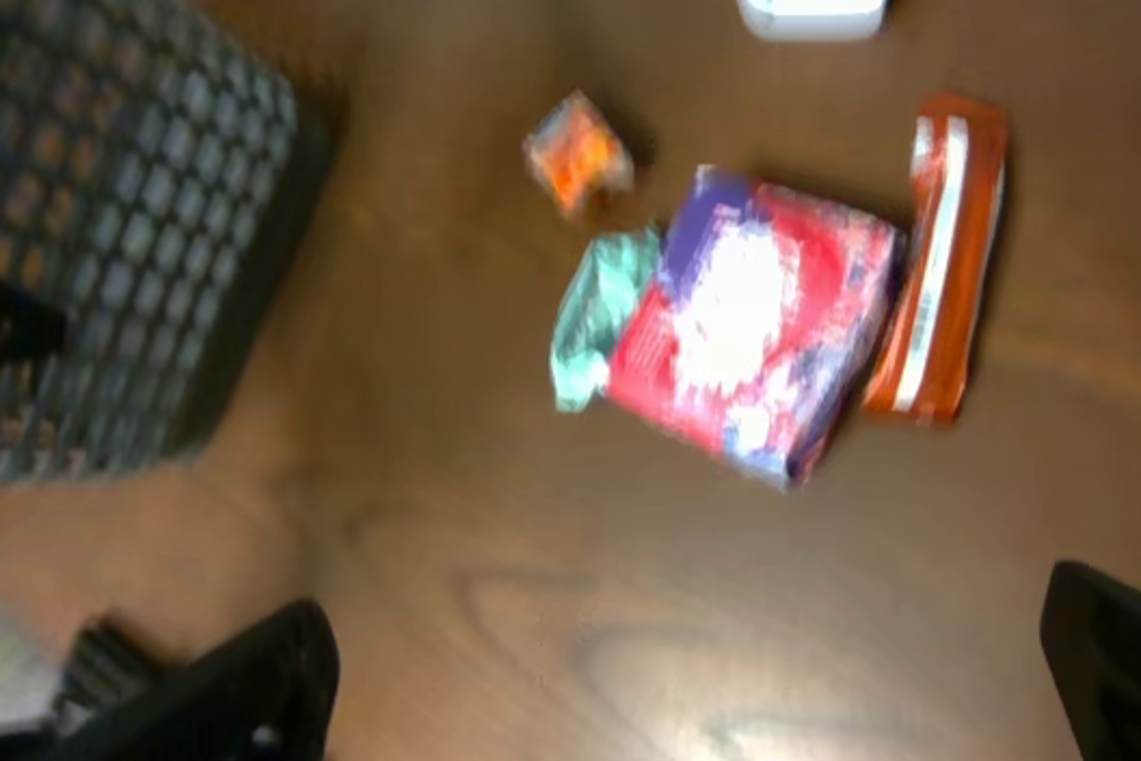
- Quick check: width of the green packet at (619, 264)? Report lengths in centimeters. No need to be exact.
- 4 centimeters
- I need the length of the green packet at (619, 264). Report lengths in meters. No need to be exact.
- 0.11 meters
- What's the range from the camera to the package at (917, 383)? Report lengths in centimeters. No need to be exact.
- 34 centimeters
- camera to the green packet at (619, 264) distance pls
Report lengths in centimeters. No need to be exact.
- 40 centimeters
